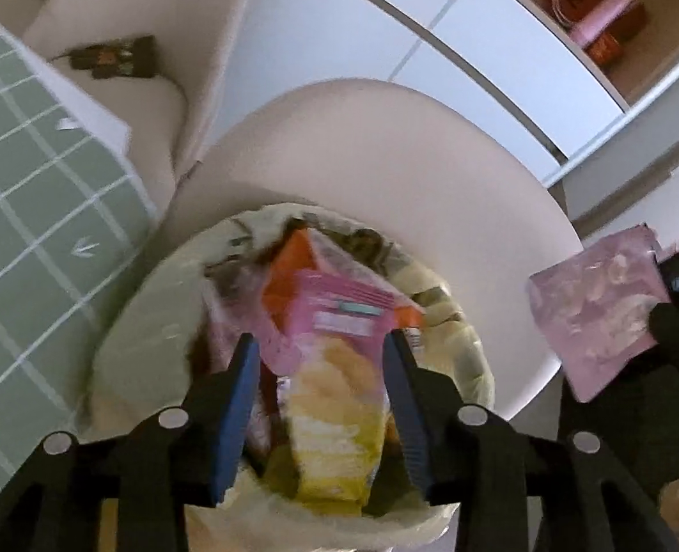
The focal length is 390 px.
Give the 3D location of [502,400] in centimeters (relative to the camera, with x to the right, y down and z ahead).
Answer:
(16.8, 13.0, 36.6)

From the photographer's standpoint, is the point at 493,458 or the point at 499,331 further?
the point at 499,331

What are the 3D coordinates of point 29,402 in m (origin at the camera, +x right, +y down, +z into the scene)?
(-0.160, 0.070, 0.150)

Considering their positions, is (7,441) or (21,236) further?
(21,236)

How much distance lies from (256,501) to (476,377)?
178 mm

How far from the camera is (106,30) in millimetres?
621

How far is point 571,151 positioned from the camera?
2.383 ft

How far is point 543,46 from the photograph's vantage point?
1.959ft

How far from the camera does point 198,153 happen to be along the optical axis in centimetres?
71.1

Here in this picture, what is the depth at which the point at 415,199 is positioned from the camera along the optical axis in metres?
0.277

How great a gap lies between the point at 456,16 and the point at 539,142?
0.325 m

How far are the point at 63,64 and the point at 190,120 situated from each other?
346 mm

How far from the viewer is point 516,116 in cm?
73.1

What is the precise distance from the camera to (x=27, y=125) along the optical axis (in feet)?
0.666

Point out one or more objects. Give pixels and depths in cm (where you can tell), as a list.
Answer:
- pink-and-yellow snack wrapper (329,417)
- cream chair (387,148): 25.4 cm
- orange packet (297,257): 25.3 cm
- trash bag (144,353): 16.4 cm

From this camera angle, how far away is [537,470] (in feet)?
0.220

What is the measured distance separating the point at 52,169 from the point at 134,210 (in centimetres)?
6.9

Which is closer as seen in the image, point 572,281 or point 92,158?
point 572,281
